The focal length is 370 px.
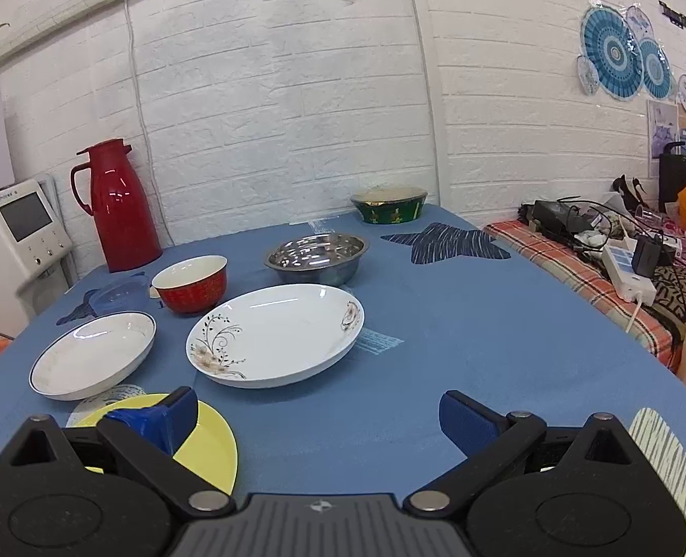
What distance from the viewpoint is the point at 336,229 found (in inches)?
30.19

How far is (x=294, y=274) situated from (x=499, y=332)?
0.251 metres

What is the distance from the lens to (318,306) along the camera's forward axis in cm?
41.9

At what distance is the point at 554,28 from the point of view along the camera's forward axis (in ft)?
2.491

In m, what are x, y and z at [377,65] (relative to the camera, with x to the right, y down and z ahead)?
(0.084, -0.491, 0.770)

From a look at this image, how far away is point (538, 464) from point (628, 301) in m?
0.609

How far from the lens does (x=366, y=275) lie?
52.4 centimetres

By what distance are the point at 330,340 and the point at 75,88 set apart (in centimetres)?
88.4

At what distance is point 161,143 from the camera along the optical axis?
76.5 centimetres

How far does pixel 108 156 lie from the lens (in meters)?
0.671

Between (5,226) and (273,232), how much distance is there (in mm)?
620

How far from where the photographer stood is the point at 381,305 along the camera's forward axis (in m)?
0.439

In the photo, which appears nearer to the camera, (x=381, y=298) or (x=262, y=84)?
(x=381, y=298)

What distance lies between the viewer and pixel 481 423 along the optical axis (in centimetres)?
10.1

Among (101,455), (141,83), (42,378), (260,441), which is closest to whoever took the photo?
(101,455)

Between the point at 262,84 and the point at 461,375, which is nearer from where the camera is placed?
the point at 461,375

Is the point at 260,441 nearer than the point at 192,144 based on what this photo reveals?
Yes

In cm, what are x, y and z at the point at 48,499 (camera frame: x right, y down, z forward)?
(-5.0, 3.7, 4.1)

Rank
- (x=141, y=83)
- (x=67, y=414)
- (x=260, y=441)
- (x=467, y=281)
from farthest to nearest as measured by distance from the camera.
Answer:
(x=141, y=83)
(x=467, y=281)
(x=67, y=414)
(x=260, y=441)

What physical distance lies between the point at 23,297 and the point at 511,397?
3.025 ft

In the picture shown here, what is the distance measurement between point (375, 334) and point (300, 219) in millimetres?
554

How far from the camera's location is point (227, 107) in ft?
2.497

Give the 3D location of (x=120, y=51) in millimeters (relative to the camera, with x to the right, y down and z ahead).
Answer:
(-514, -552, 659)
